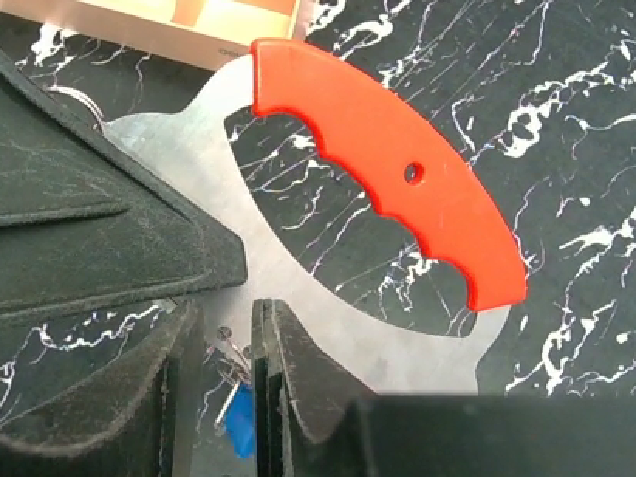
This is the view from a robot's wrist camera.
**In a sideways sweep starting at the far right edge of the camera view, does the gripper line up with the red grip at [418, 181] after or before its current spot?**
before

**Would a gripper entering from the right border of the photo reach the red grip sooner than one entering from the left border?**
yes

